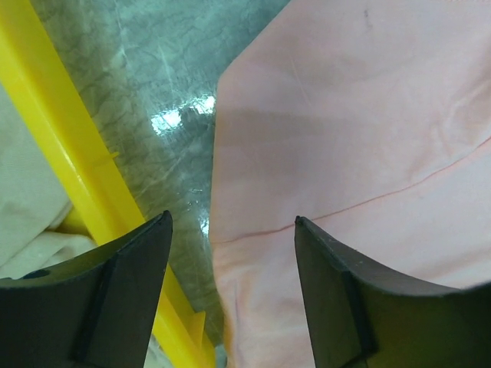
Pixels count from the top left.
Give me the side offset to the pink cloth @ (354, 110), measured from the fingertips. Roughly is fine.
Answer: 7 cm to the right
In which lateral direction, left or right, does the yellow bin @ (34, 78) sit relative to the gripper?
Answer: left
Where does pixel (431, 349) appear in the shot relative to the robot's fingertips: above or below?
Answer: below
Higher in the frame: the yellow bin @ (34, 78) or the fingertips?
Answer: the yellow bin @ (34, 78)
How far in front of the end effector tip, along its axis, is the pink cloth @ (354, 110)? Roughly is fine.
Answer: 7 cm
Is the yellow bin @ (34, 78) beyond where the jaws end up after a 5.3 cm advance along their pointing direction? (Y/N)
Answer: N
